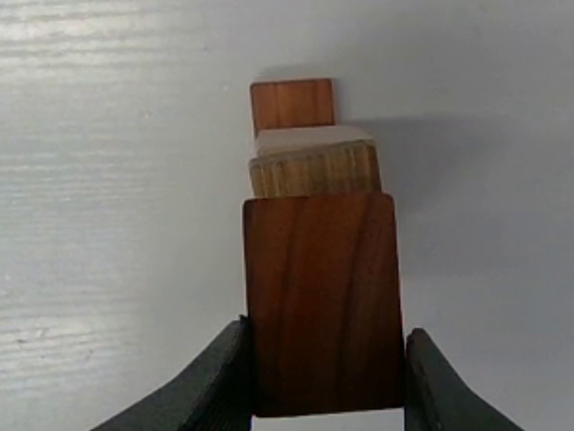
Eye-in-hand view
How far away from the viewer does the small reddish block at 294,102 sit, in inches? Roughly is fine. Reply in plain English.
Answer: The small reddish block at 294,102 appears at a camera distance of 11in.
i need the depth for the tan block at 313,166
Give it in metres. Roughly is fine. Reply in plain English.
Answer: The range from the camera to the tan block at 313,166 is 0.18m.
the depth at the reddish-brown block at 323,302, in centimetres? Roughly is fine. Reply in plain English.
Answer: Along the camera's viewing axis, the reddish-brown block at 323,302 is 14cm out.
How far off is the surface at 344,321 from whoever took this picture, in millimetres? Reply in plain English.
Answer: The depth of the surface at 344,321 is 143mm.
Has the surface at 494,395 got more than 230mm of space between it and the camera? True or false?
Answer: true
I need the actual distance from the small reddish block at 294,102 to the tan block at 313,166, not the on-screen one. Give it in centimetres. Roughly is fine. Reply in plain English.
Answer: The vector from the small reddish block at 294,102 to the tan block at 313,166 has a length of 10cm.
